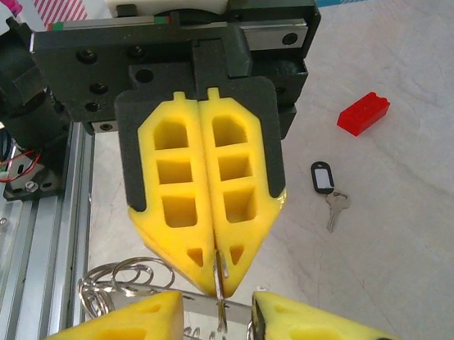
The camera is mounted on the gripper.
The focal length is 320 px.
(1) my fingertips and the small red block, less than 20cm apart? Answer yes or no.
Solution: no
